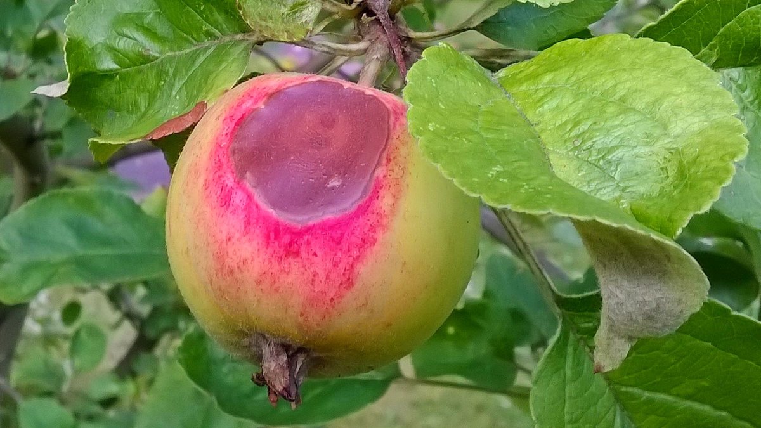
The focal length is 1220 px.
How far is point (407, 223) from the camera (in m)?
0.247
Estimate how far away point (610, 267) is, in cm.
22.9
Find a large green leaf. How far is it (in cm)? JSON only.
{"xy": [593, 160], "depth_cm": 23.3}
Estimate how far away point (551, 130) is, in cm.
24.4
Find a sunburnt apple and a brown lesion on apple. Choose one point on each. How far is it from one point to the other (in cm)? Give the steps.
Sunburnt apple: pixel (315, 228), depth: about 24.3 cm
Brown lesion on apple: pixel (311, 150), depth: about 24.9 cm
Offset across the image: about 1.6 cm
Depth offset = 24.9 - 24.3 = 0.6 cm
Total distance = sqrt(offset across the image^2 + depth offset^2) = sqrt(1.6^2 + 0.6^2) = 1.7 cm
